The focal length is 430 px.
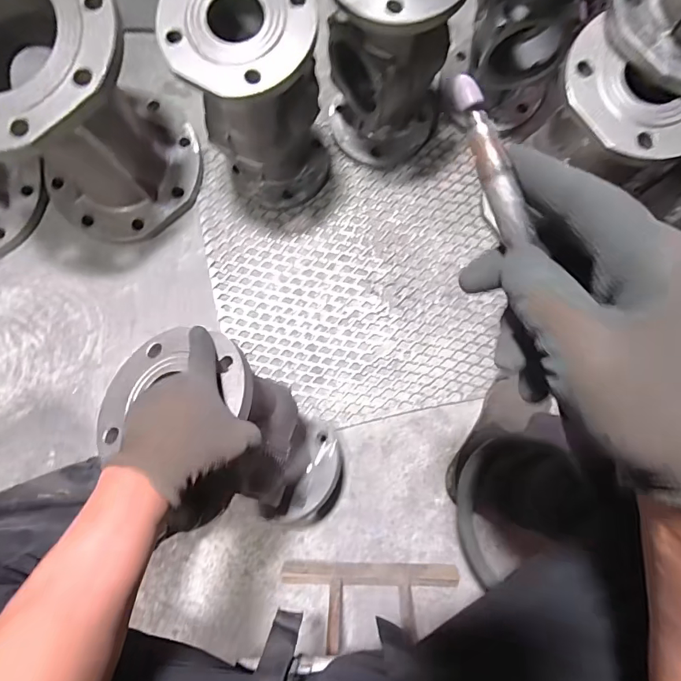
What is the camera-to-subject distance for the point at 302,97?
2.007 ft

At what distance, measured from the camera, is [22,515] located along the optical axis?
422 millimetres

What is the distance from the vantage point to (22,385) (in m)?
0.774

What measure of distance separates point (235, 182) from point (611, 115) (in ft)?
1.891

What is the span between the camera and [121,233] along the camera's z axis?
0.768 meters

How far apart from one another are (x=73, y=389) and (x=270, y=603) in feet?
1.708

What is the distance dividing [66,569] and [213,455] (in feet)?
0.408

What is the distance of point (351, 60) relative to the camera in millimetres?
658

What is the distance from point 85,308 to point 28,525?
0.482 meters

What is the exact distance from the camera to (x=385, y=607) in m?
0.715

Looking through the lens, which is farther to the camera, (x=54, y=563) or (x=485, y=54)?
(x=485, y=54)

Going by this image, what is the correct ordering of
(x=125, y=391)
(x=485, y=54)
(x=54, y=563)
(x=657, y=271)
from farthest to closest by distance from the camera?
(x=485, y=54), (x=125, y=391), (x=54, y=563), (x=657, y=271)

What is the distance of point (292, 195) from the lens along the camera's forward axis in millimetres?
769

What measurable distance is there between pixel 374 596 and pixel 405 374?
392mm

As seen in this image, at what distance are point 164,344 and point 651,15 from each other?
618mm

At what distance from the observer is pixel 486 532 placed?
0.713 m

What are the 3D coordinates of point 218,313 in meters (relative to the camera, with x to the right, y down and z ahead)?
(-0.220, -0.043, 0.763)

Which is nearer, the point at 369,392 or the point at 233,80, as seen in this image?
the point at 233,80

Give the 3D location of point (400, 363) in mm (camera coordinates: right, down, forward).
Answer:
(104, 44, 745)

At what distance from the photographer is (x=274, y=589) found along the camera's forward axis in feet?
2.304

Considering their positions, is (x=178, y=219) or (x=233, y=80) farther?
(x=178, y=219)

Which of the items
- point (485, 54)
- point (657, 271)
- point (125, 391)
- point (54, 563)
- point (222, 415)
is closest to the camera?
point (657, 271)

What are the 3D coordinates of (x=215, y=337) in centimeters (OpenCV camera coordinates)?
(-13.7, 0.0, 46.5)
